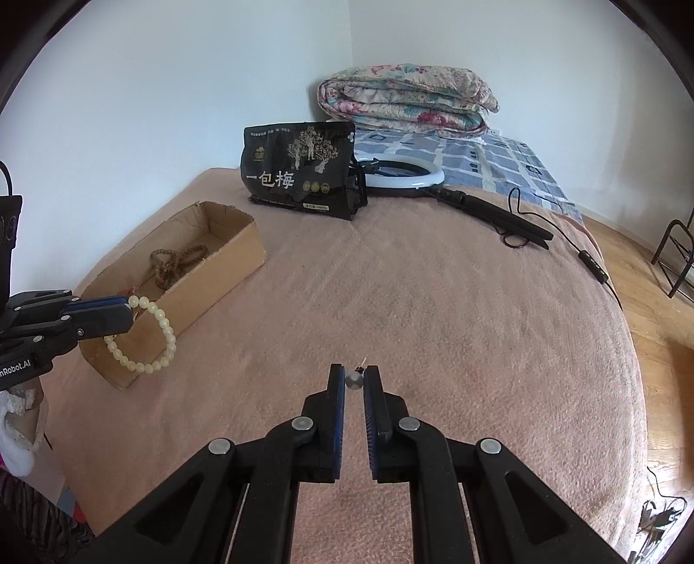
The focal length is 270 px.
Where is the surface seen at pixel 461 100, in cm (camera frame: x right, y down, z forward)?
(43.1, -76.7, 73.9)

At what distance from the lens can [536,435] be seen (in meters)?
0.162

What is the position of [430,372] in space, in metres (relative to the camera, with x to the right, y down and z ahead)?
(0.071, 0.061, 0.217)

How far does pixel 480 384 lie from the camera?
20.4cm

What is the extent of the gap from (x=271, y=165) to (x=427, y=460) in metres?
0.469

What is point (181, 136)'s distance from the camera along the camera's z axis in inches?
20.13

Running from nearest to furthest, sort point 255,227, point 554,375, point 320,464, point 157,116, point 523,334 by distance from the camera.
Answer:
point 320,464, point 554,375, point 523,334, point 255,227, point 157,116

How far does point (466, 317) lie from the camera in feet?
0.836

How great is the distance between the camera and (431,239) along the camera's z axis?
355mm

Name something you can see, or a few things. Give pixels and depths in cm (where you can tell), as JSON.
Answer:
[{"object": "box", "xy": [226, 256], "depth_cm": 26.9}, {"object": "pink blanket", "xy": [433, 326], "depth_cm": 25.1}, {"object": "ring light", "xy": [405, 175]}, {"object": "bracelet", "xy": [149, 347]}, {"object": "folded quilt", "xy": [407, 100], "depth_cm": 82.8}, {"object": "small pearl earring", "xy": [354, 381], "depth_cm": 12.4}]

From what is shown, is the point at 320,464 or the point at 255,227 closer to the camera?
the point at 320,464

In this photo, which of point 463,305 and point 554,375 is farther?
point 463,305

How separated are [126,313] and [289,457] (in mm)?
142

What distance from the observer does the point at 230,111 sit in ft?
2.028

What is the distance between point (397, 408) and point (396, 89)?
3.791 ft

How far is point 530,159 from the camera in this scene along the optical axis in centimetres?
78.2

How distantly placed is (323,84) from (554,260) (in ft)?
3.554

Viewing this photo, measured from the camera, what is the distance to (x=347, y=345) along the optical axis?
0.243m
